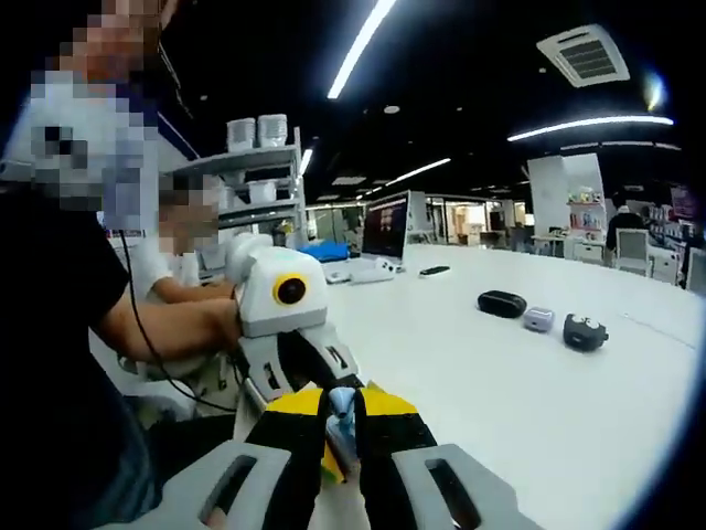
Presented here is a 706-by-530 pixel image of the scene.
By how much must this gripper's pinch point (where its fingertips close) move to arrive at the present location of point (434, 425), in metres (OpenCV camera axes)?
(0.058, 0.057, 0.018)

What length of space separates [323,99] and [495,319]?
10.383 ft

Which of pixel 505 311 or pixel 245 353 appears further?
pixel 505 311

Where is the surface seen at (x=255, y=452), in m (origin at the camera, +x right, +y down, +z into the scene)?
(-0.026, 0.050, 0.050)

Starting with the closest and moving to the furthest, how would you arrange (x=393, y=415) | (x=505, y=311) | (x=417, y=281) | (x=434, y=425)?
(x=393, y=415) → (x=434, y=425) → (x=505, y=311) → (x=417, y=281)

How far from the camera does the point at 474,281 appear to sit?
1.719 feet

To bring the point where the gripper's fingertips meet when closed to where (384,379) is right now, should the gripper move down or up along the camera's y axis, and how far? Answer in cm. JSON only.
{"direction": "down", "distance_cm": 4.4}

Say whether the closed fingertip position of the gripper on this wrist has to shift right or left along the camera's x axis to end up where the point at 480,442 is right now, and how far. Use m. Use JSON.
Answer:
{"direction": "right", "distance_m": 0.086}

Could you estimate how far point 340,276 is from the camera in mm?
673

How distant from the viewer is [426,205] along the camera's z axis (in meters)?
5.21

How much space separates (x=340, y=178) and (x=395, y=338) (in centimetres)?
570.5

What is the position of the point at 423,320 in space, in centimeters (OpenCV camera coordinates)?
(12.3, 6.3, 34.6)

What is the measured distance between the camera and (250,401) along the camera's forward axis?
19.0cm

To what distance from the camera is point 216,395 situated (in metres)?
1.13

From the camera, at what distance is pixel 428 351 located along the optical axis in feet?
0.84

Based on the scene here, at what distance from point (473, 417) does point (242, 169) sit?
278.8 centimetres

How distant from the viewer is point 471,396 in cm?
16.6

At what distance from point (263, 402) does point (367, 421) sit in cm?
9.0

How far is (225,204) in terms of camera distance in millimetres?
1995

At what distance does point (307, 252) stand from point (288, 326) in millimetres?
1056

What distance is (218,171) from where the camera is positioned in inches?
82.75

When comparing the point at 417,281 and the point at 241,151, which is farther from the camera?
the point at 241,151

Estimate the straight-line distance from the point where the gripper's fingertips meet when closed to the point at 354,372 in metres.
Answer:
0.04

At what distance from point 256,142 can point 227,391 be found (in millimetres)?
2316

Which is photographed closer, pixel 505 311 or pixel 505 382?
pixel 505 382

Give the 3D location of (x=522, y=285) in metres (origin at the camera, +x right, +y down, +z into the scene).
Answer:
(0.420, 0.012, 0.434)

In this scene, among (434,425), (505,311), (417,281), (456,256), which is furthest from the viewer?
(456,256)
